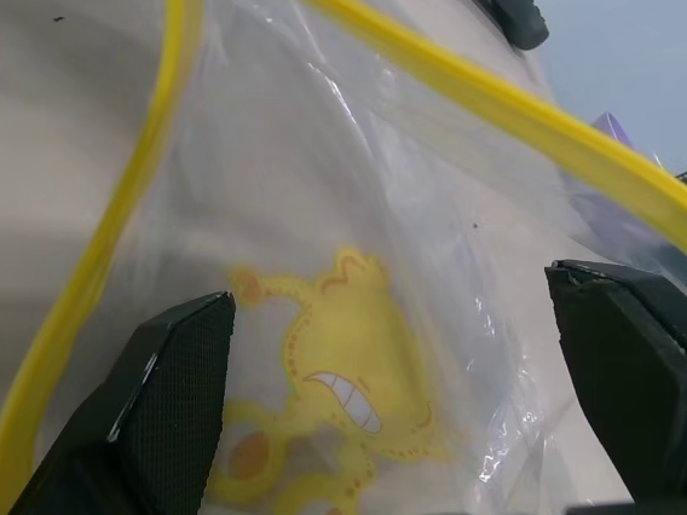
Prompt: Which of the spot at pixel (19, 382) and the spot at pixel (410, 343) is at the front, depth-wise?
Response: the spot at pixel (19, 382)

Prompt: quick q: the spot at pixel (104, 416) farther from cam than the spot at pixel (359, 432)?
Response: no

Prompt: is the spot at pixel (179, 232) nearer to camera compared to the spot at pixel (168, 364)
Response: no

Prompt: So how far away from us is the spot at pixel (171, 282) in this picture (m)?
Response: about 0.100 m

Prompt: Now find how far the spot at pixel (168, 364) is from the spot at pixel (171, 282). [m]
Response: about 0.032 m

